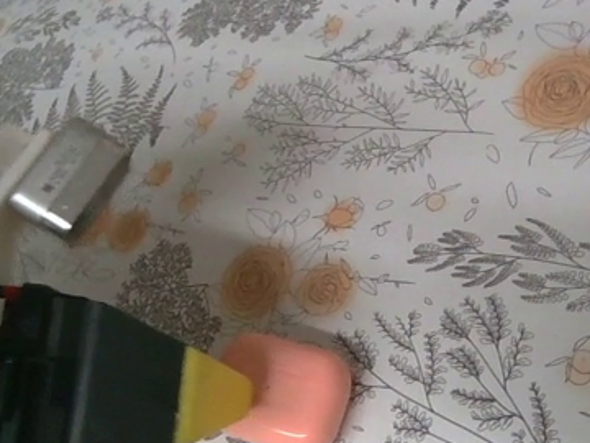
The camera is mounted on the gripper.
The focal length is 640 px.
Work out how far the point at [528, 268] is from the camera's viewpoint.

Looking through the camera, the point at [528, 268] is about 25.2 cm away.

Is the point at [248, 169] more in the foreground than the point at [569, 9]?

No

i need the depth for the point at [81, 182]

In this image, the depth of the point at [81, 182] is roughly 23.5 cm.

